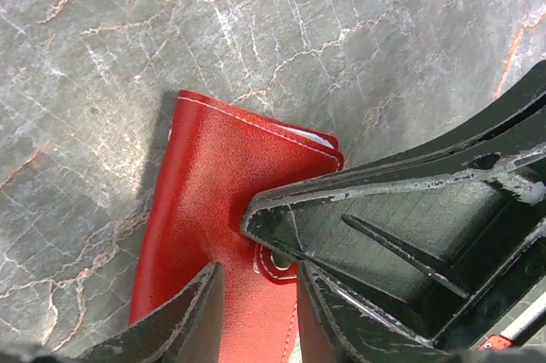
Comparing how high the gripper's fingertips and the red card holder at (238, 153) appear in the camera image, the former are lower.
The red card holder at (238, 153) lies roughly 4 cm from the fingertips.
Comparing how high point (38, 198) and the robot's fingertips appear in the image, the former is higher.
